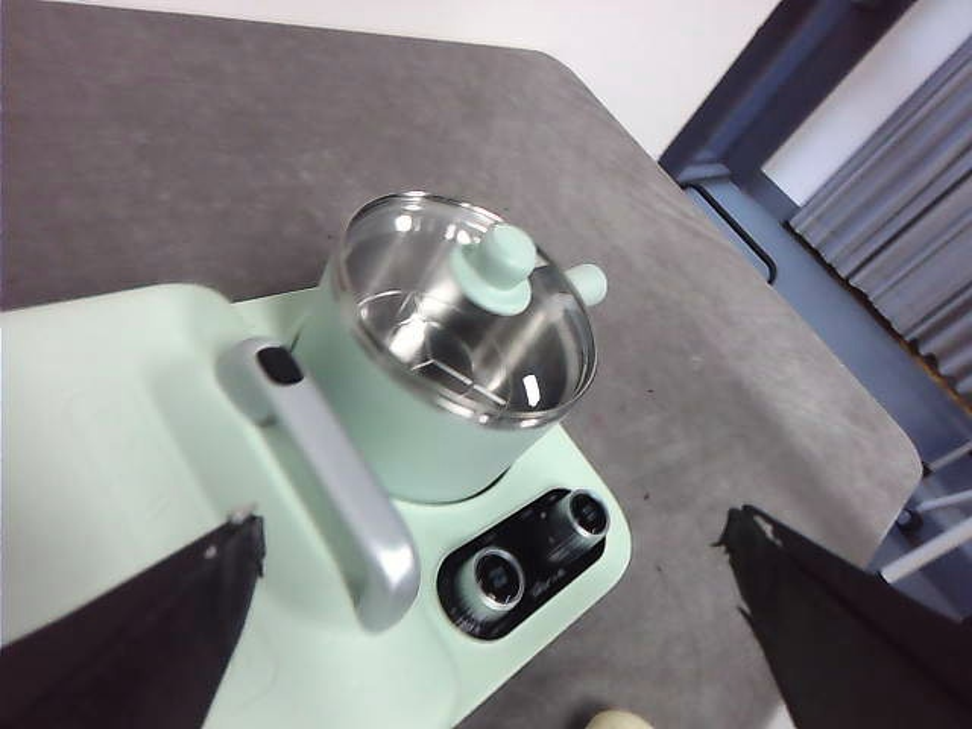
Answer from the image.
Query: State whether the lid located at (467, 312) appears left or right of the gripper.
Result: left
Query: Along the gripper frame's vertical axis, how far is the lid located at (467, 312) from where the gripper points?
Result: down: 3.4 cm
